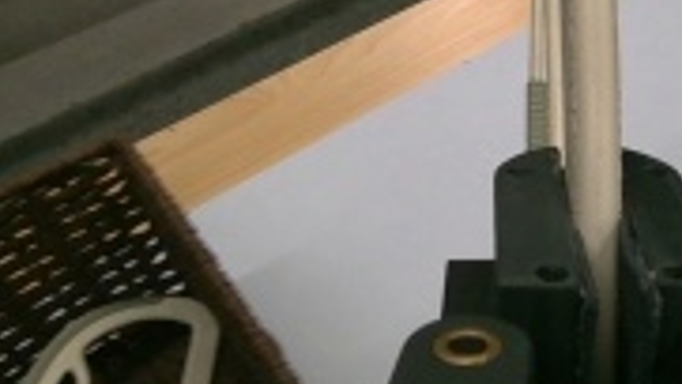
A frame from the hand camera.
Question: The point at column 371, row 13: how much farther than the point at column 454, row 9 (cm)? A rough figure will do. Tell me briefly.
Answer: Roughly 99 cm.

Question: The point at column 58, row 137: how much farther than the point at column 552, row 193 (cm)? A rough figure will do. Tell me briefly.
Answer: Roughly 140 cm.

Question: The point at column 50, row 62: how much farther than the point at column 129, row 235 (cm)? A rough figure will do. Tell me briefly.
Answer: Roughly 125 cm.

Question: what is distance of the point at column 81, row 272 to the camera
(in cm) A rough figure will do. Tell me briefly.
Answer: Somewhere near 39 cm.

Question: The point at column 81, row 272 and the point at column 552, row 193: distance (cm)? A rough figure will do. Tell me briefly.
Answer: 33 cm or so.

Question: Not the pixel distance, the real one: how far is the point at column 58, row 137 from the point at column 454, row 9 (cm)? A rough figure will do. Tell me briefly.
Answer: Straight line: 105 cm.

